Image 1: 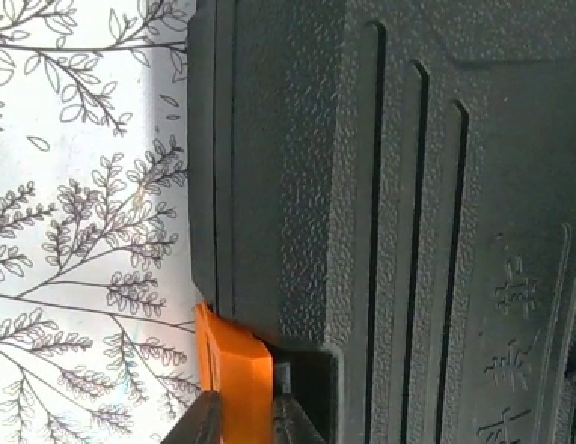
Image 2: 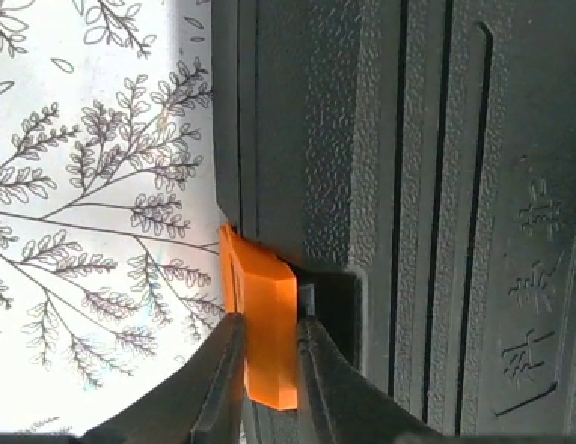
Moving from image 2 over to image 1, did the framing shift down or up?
up
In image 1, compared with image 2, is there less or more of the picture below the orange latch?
less
